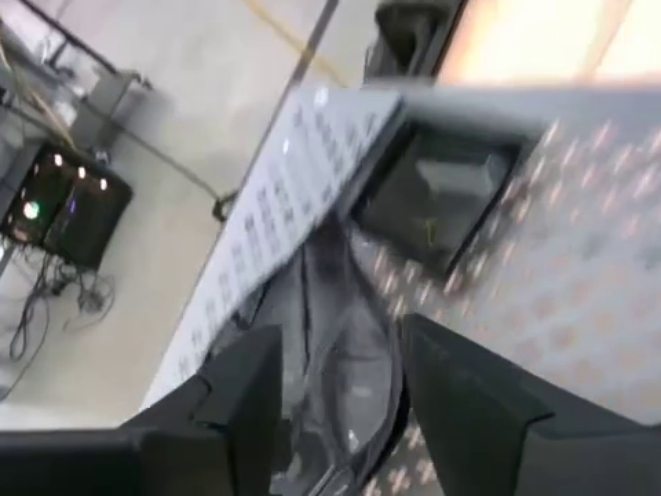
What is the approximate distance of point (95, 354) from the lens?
1.89 meters

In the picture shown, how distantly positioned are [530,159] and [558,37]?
0.25 metres

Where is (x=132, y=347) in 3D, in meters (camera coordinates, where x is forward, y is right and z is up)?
(1.780, -0.819, -0.413)

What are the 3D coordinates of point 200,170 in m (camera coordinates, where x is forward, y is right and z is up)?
(1.996, -0.595, 0.354)

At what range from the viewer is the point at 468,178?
0.589ft

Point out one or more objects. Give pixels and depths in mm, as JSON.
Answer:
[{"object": "glossy black wavy plate", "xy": [333, 372], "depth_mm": 160}, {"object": "square plate", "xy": [431, 193], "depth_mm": 185}]

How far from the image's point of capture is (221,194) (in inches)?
72.84

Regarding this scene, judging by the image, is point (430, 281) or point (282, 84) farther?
point (282, 84)

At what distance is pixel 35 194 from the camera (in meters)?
1.89

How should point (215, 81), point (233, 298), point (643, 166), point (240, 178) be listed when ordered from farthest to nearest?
point (215, 81) > point (240, 178) > point (233, 298) > point (643, 166)

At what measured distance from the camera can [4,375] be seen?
2212 mm

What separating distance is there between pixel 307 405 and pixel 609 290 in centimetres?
10.5

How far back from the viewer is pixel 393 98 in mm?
216

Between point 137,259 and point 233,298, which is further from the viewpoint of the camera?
point 137,259

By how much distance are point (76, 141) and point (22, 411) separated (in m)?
1.46

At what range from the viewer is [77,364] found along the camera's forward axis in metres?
1.93

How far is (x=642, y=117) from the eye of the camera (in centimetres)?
15.6

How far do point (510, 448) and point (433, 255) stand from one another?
0.11m
